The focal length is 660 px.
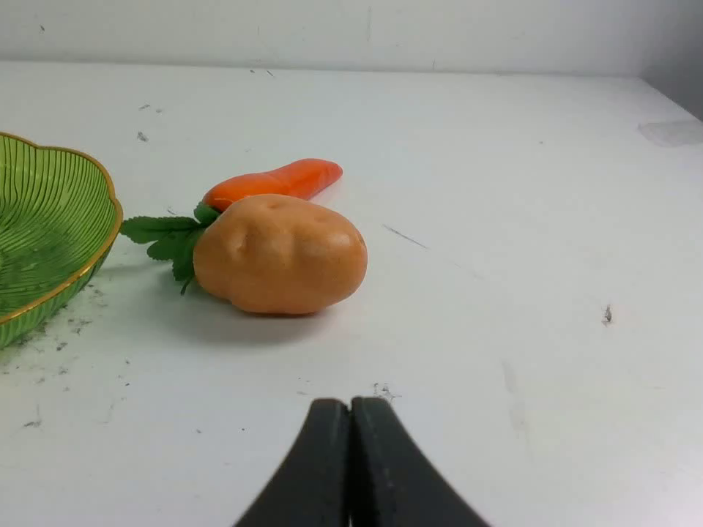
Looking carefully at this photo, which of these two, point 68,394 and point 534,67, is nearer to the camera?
point 68,394

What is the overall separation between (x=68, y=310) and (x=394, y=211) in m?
0.235

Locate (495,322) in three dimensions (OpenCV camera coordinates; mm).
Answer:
(83, 34, 386)

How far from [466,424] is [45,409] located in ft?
0.649

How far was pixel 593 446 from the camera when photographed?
0.314 meters

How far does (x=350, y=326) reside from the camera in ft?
1.223

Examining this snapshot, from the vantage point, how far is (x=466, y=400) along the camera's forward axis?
0.331m

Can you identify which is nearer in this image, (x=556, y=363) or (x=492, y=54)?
(x=556, y=363)

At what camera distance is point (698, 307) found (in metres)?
0.415

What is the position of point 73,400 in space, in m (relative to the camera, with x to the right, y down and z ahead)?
(-0.132, 0.065, 0.310)

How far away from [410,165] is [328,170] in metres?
0.089

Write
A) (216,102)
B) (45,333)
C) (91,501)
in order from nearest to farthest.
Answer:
(91,501) < (45,333) < (216,102)

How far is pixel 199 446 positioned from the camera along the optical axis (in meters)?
0.293

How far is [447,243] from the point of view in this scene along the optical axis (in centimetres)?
45.6

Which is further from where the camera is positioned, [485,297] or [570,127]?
[570,127]

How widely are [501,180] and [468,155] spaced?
0.049m

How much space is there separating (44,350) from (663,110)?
0.640 m

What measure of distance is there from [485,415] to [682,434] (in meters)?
0.094

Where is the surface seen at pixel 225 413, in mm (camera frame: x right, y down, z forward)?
(-59, 71, 310)

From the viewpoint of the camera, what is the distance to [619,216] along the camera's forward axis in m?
0.507

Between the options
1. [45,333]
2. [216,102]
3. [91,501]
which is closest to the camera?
[91,501]

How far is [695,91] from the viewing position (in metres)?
0.802

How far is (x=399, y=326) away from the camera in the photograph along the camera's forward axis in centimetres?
37.6
